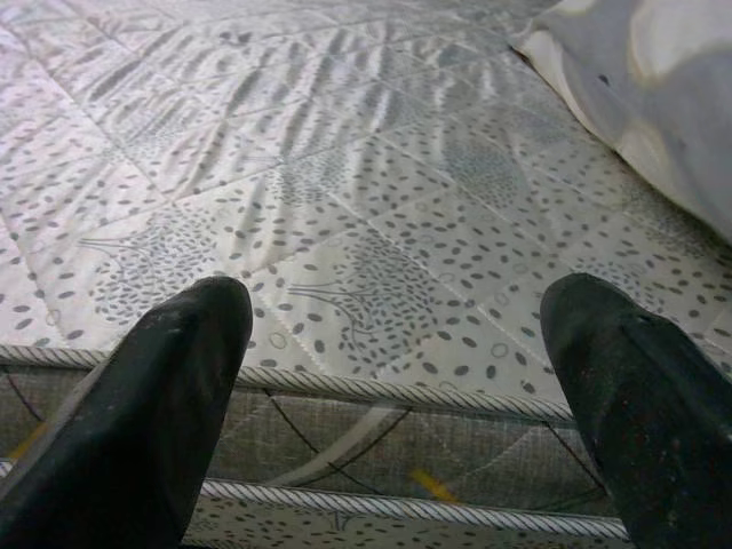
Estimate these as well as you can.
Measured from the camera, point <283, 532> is 312 millimeters away.
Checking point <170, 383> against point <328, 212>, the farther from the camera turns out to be point <328, 212>.
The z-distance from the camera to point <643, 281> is 315 millimeters.
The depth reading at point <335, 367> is 247 millimeters.
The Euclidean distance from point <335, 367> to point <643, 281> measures 219 millimeters.
